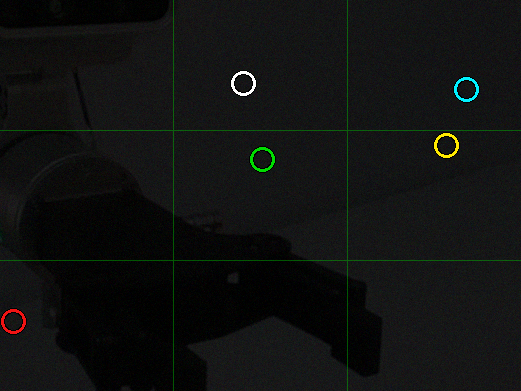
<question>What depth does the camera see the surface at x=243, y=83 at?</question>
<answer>About 92.3 centimetres.</answer>
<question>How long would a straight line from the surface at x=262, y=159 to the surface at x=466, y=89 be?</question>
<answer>About 18.6 centimetres.</answer>
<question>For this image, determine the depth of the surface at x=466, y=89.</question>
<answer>About 96.7 centimetres.</answer>
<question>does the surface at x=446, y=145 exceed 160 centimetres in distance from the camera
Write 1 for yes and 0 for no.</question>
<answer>0</answer>
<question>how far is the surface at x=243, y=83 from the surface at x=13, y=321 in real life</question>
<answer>About 26.5 centimetres.</answer>
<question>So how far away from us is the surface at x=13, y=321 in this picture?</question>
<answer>About 85.9 centimetres.</answer>
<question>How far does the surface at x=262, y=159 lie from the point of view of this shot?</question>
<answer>About 94.2 centimetres.</answer>
